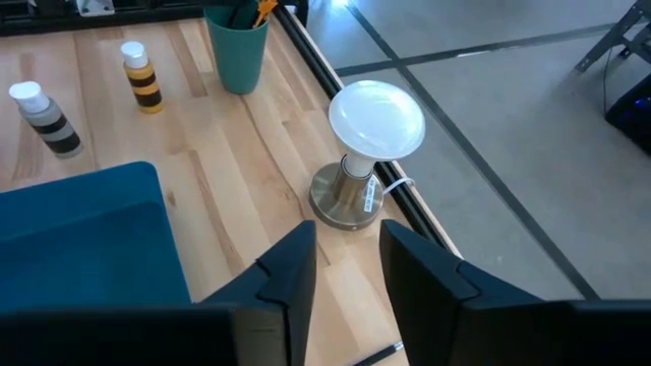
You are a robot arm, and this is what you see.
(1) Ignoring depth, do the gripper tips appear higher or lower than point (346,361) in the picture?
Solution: higher
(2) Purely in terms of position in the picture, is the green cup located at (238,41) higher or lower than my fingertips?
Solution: higher
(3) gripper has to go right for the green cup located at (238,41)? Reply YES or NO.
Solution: NO
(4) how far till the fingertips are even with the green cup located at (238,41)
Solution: approx. 375 millimetres
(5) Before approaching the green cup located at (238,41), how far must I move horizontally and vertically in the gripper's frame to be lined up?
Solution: 123 millimetres left and 75 millimetres up
